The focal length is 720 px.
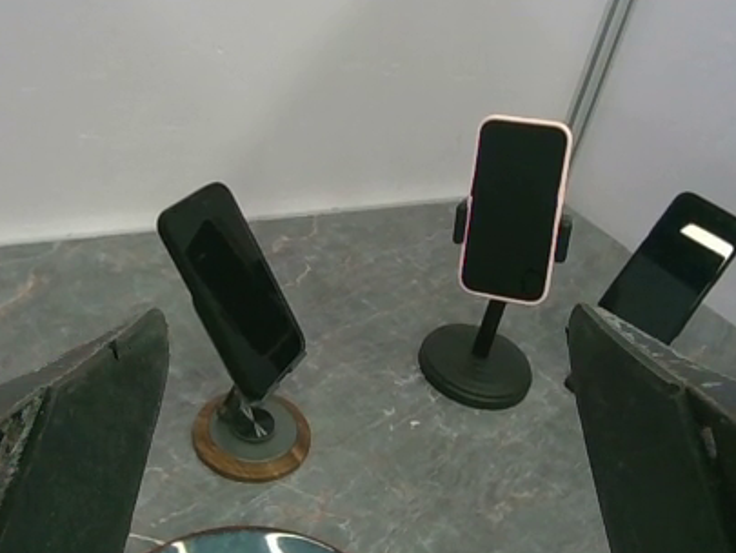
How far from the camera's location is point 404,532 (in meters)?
0.535

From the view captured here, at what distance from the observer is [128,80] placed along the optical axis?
28.44 inches

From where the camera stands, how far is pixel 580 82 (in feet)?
3.505

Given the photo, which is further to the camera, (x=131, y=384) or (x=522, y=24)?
(x=522, y=24)

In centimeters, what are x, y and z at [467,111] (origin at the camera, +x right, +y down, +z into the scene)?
(14.0, -23.1, 98.9)

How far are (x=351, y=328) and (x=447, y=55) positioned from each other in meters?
0.406

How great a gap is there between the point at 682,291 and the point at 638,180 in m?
0.415

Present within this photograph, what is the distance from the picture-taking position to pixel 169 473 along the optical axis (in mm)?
536

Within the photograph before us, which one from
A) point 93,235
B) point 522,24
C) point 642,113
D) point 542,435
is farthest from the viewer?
point 642,113

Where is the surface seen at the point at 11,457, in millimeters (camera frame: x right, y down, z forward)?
(-43, 22, 87)

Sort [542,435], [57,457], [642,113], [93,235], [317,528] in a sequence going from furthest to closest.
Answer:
[642,113], [93,235], [542,435], [317,528], [57,457]

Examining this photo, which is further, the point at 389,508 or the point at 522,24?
the point at 522,24

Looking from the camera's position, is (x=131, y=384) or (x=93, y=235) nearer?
(x=131, y=384)

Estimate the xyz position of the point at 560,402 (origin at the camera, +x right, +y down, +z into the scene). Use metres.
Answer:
(0.187, 0.122, 0.695)

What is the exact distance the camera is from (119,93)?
725 millimetres

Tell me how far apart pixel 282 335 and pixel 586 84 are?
73.5cm

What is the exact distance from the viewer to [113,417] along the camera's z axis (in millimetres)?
120

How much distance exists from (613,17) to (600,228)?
1.033ft

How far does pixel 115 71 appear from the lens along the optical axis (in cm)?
71.0

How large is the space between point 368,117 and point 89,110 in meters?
0.340

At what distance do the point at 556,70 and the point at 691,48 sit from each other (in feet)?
0.606

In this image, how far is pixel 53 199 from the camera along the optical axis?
75.2cm

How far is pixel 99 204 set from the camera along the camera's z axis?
783 millimetres
